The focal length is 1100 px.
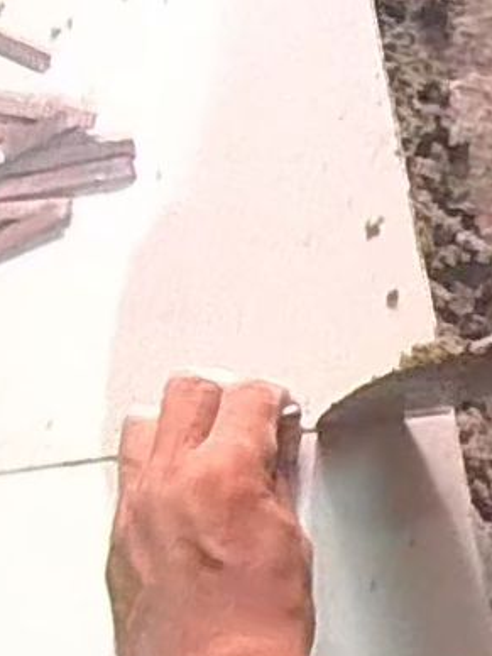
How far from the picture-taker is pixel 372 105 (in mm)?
503

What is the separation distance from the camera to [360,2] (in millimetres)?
529

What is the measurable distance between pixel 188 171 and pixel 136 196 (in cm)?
2.6

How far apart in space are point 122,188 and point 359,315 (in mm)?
120

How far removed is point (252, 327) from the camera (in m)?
0.471

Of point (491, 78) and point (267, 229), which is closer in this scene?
point (267, 229)

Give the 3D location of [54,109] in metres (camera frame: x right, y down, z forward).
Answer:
(-0.086, -0.100, 0.510)

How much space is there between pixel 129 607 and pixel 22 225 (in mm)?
188

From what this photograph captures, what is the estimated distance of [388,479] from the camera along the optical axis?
1.443ft

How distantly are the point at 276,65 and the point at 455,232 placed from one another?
115 millimetres

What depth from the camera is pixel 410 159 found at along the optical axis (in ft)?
1.630

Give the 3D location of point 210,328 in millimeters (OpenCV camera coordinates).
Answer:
(-15, 0, 472)

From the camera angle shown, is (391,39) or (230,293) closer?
(230,293)

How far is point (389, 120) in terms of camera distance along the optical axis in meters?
0.501

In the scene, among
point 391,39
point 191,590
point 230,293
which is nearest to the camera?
point 191,590

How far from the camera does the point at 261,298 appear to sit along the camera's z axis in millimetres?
475

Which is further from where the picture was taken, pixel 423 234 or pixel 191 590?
pixel 423 234

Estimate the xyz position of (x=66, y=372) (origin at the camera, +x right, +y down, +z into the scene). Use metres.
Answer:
(-0.074, 0.019, 0.470)

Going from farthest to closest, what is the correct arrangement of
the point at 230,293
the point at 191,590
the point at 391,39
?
the point at 391,39 > the point at 230,293 > the point at 191,590

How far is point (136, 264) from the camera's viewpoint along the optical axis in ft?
1.582

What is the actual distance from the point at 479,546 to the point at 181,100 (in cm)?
23.9

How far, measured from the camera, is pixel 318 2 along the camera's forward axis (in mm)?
526

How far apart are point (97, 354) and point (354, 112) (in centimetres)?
15.9
